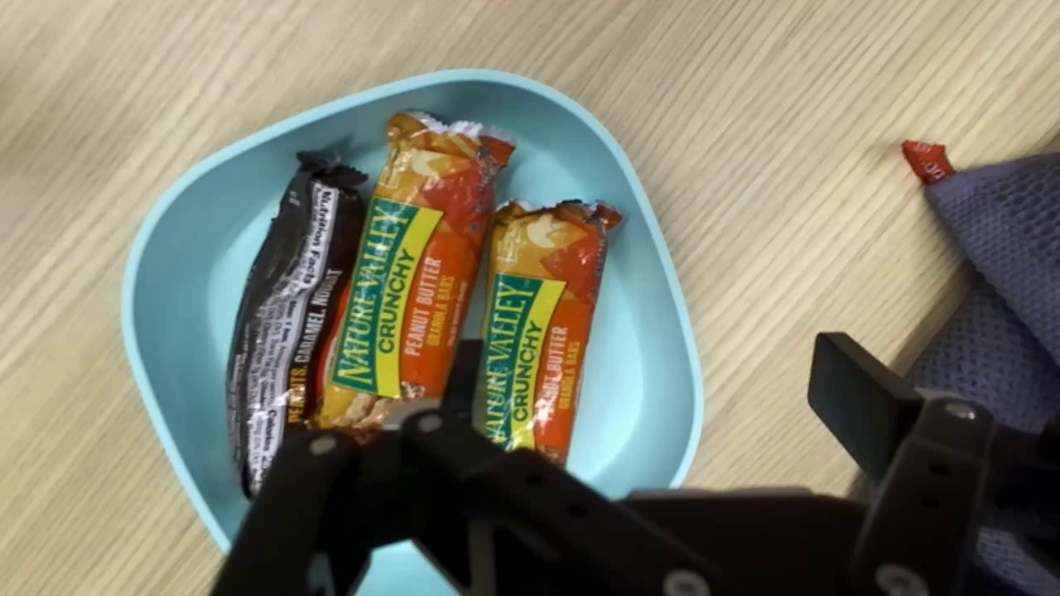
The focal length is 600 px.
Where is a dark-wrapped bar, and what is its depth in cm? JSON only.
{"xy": [286, 330], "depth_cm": 20.9}
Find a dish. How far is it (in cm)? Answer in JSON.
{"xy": [199, 248], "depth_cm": 21.4}
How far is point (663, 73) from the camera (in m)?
0.233
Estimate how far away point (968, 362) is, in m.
0.231
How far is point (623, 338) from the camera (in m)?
0.244
